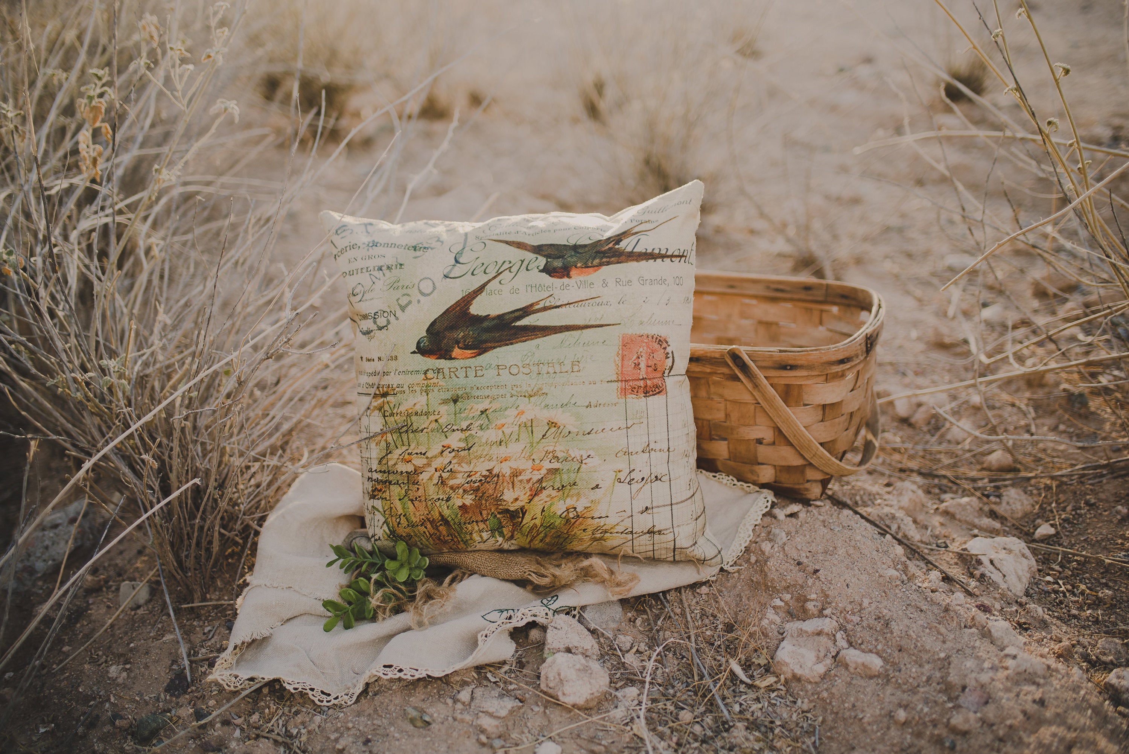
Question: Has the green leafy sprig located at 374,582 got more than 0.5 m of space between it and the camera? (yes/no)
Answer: yes

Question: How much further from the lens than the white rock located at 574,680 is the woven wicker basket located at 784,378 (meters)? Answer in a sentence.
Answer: The woven wicker basket located at 784,378 is farther by 0.15 m.

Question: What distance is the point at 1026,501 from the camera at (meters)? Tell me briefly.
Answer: Roughly 1.05 m from the viewpoint.

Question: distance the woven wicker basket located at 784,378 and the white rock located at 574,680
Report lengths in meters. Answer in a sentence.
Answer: My estimate is 0.44 m.

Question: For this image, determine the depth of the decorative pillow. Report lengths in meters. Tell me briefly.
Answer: Around 0.86 m.

